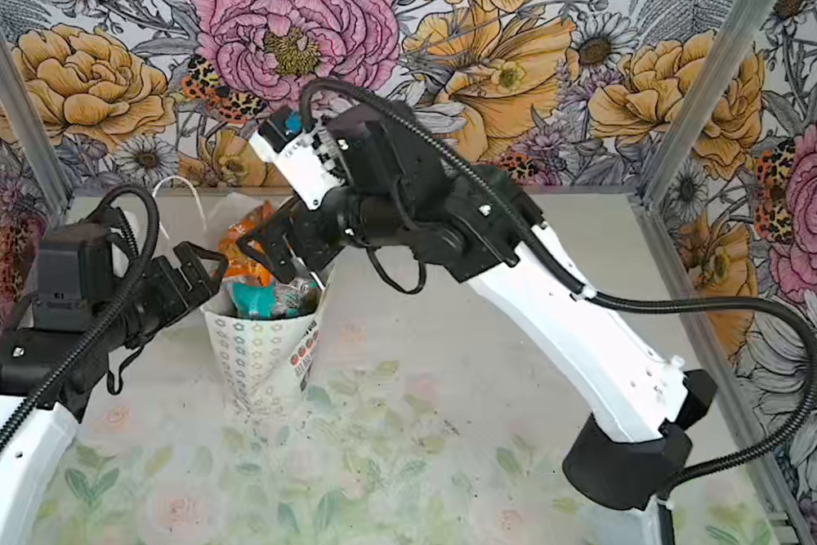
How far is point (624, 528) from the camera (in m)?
0.580
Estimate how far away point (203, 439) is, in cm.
91.3
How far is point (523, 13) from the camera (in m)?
0.990
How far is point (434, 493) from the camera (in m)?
0.865
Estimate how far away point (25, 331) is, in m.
0.543
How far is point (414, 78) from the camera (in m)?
1.084
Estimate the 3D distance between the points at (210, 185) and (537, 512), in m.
0.848
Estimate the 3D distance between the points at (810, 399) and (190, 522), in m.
0.714
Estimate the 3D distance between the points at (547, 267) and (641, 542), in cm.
31.7
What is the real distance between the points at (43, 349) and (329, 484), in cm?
51.0
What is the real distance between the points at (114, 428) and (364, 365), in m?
0.391
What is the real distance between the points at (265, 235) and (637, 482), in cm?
36.7
